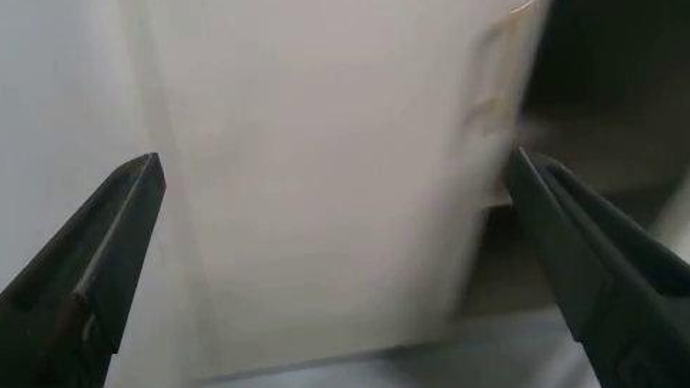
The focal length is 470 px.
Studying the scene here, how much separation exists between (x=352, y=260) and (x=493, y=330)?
0.448 metres

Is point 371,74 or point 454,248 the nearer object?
point 371,74

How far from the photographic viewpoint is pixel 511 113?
56.2 centimetres

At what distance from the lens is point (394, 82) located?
481mm

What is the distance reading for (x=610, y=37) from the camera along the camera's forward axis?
54.5cm

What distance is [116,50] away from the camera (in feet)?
1.224

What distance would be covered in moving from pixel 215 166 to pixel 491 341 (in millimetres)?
722

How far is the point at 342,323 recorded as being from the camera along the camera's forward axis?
0.755 m

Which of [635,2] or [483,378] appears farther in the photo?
[483,378]

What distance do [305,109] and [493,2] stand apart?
0.207m

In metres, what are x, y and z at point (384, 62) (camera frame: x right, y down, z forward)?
(0.037, -0.130, 0.461)

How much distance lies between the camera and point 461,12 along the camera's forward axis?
449 millimetres

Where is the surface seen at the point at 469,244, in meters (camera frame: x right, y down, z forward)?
(0.182, 0.074, 0.711)

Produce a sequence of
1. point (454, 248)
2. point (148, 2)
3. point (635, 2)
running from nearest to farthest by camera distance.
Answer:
point (148, 2) → point (635, 2) → point (454, 248)

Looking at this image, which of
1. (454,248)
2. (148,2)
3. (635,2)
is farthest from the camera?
(454,248)

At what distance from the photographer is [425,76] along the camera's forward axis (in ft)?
1.602

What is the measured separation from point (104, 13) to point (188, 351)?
1.621 feet

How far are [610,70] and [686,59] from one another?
104mm

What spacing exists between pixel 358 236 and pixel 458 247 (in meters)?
0.170

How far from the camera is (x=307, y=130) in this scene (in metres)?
0.491

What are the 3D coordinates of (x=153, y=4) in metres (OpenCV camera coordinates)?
(-0.156, -0.153, 0.361)

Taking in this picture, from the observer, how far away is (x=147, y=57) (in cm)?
38.5

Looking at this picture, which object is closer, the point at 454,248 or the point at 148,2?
the point at 148,2
